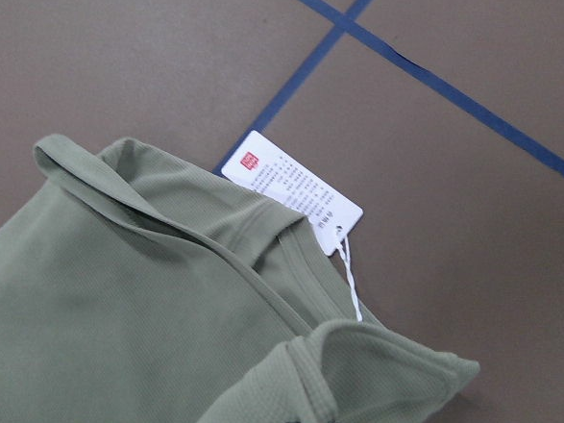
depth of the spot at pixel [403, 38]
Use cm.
approximately 32.6 cm
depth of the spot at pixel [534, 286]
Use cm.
approximately 28.1 cm
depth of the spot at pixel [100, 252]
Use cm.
approximately 31.6 cm
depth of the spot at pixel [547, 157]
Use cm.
approximately 29.5 cm
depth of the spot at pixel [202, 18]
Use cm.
approximately 35.4 cm
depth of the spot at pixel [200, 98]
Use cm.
approximately 34.1 cm
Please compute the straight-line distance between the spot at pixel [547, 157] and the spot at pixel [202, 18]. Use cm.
approximately 27.3 cm
